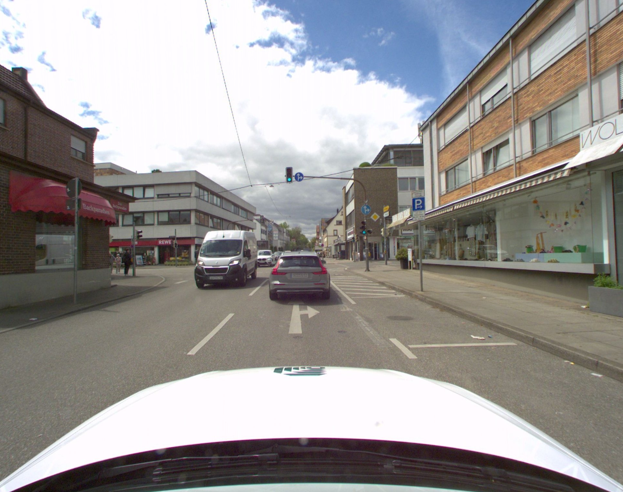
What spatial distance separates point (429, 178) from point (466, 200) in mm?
11019

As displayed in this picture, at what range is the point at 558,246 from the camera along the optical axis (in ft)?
30.7

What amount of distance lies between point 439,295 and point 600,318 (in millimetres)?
3571

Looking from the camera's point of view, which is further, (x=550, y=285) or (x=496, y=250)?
(x=496, y=250)

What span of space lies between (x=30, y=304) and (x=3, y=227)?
90.8 inches

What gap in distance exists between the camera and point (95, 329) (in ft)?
20.4

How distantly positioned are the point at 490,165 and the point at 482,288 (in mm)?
8079

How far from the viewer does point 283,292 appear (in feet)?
28.7

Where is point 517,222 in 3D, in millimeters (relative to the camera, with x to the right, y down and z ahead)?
(6990, -792, 11131)

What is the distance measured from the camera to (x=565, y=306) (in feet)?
24.1

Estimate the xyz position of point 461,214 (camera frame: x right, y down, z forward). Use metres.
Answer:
(6.56, -1.36, 14.22)

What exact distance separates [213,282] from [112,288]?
416 cm

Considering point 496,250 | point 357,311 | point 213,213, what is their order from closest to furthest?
point 357,311 < point 496,250 < point 213,213

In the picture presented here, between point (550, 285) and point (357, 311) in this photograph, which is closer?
point (357, 311)

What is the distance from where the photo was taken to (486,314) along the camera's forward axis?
6615 mm

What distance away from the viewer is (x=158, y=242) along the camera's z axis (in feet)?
135

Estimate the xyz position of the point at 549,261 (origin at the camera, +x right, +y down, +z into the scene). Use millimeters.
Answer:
(6244, 406, 8647)

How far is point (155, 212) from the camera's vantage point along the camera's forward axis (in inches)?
1638

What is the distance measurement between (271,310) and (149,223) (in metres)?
40.2

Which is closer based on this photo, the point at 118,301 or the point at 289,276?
the point at 289,276

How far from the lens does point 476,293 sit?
9.46 meters

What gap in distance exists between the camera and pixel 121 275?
65.8 ft

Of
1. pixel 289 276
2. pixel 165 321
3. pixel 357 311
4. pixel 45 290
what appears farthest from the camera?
pixel 45 290
